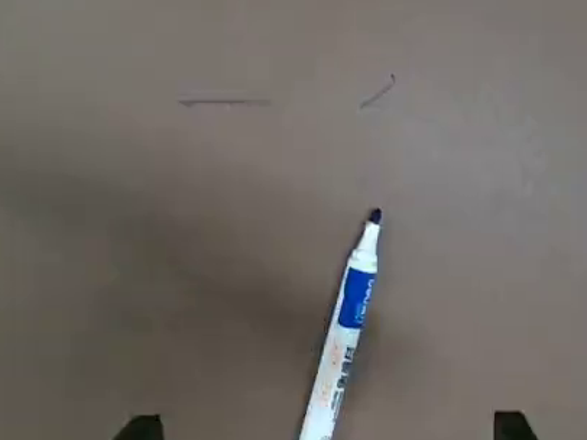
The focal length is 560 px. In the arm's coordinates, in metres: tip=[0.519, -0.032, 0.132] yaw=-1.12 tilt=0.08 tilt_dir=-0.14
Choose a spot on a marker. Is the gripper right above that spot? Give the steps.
Marker: at (357, 282)
Spot straight below the gripper: (338, 323)
Offset right in the image ≈ 0.010 m
Offset up in the image ≈ 0.018 m
Image right, in the arm's axes = (cos(yaw), sin(yaw)) = (cos(-1.12), sin(-1.12)) = (0.436, -0.900)
Image up, in the arm's axes = (-sin(yaw), cos(yaw)) = (0.900, 0.436)
Move = offset right × image right + offset up × image up = 0.010 × (0.436, -0.900) + 0.018 × (0.900, 0.436) = (0.021, -0.001) m
New position = tip + move = (0.519, -0.032) + (0.021, -0.001) = (0.540, -0.033) m
Distance to move = √(0.021² + (-0.001)²) = 0.021 m
Lined up (within 0.02 m)? 0.021 ≥ 0.02, so no
